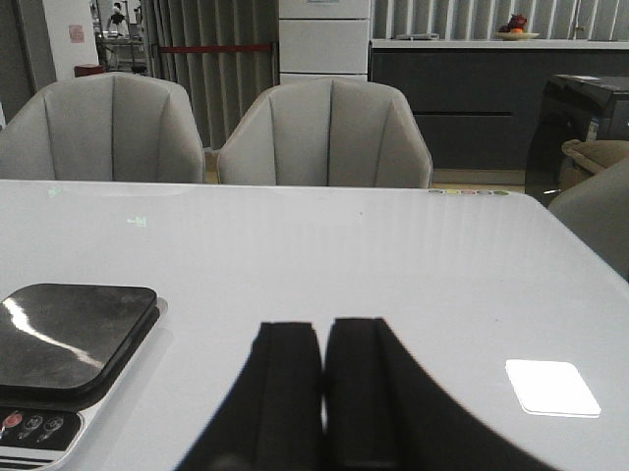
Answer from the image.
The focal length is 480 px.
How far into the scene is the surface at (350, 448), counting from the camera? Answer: It's 75 mm away.
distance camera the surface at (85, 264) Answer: Looks like 599 mm.
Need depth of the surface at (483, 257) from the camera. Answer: 624 mm, roughly.
